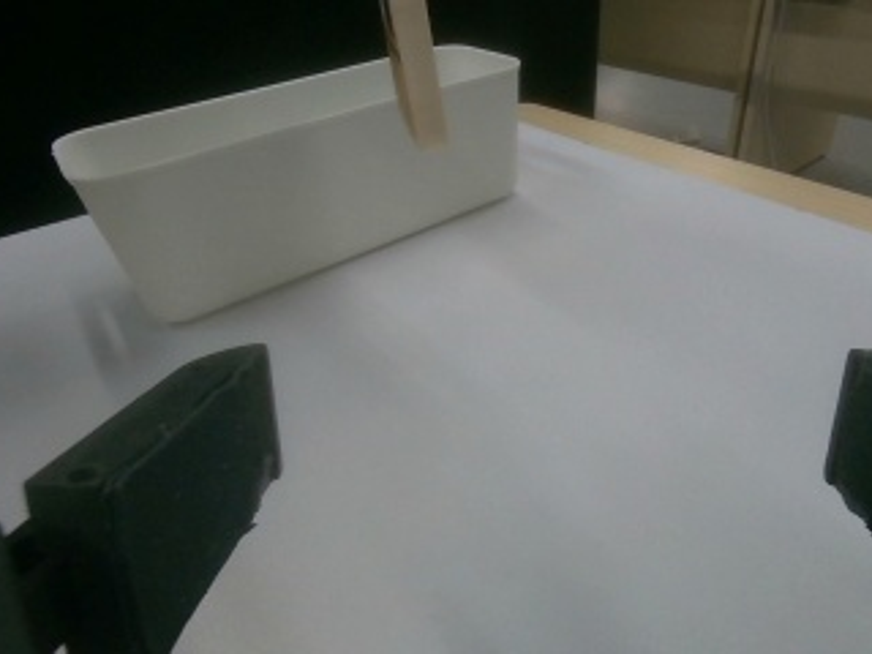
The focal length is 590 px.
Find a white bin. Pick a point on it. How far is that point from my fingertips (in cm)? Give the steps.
Where the fingertips would meet: pixel (542, 361), depth: about 11.2 cm
White bin: pixel (252, 183), depth: about 32.5 cm
Forward = object depth - fingertip depth = 32.5 - 11.2 = 21.3 cm
Right of the fingertips: about -14.3 cm
Down from the fingertips: about -8.5 cm
Total distance = sqrt(forward^2 + right^2 + down^2) = sqrt(21.3^2 + (-14.3)^2 + (-8.5)^2) = 27.0 cm
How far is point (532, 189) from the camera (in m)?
0.46
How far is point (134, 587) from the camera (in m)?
0.06
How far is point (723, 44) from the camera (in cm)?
171.1
